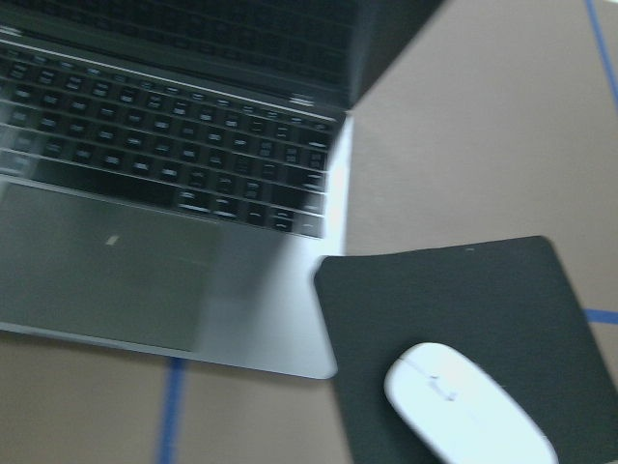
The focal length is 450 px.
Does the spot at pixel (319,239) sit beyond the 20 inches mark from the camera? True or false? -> false
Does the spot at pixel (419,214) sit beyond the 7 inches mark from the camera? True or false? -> true
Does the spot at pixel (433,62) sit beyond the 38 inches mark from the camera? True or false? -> false
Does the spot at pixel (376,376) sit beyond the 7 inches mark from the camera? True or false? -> true
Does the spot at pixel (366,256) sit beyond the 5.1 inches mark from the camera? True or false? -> true
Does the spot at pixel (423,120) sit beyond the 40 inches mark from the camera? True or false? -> false
